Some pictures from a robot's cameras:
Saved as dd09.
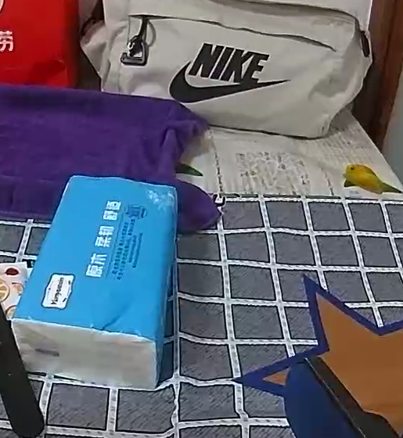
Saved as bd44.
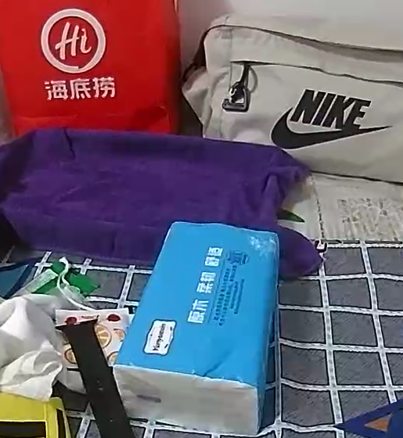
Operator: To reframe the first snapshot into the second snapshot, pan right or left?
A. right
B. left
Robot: B. left
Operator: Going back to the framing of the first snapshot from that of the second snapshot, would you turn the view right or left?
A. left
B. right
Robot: B. right
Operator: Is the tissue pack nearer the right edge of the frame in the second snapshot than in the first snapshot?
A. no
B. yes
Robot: B. yes
